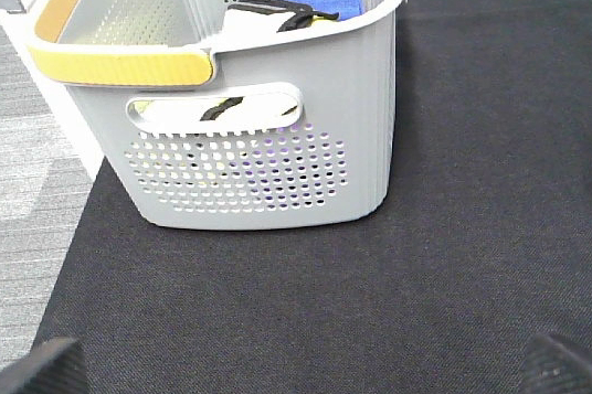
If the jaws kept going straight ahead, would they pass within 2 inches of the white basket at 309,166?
yes
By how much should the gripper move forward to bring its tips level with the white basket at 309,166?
284 millimeters along the approach axis.
